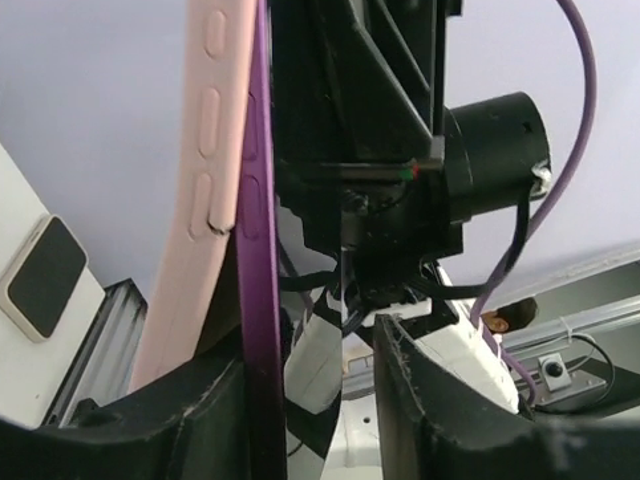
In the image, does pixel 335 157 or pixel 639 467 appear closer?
pixel 639 467

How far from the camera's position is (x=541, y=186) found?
0.243m

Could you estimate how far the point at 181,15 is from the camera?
57.8cm

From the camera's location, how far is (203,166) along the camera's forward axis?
8.9cm

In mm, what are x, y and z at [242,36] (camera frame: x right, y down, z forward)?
(-12, -32, 84)

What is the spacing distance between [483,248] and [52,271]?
60.3 cm

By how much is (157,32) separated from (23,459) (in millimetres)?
623

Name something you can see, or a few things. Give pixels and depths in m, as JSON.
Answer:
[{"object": "pink phone case", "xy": [205, 137], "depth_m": 0.087}, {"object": "purple phone", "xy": [260, 271], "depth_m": 0.096}]

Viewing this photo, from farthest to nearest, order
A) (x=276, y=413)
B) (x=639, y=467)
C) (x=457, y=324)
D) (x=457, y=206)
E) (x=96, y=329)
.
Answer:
(x=96, y=329), (x=457, y=324), (x=457, y=206), (x=276, y=413), (x=639, y=467)

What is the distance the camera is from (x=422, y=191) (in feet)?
0.842

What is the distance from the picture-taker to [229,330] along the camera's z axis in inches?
4.38

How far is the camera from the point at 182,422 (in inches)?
2.81

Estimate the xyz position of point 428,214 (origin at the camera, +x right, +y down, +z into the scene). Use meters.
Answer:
(0.056, -0.013, 0.268)

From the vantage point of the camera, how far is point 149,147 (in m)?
0.652

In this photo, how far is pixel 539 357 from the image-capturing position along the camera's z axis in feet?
2.622

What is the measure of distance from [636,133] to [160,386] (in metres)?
0.834

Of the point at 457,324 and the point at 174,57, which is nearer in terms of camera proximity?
the point at 457,324

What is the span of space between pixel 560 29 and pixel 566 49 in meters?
0.028
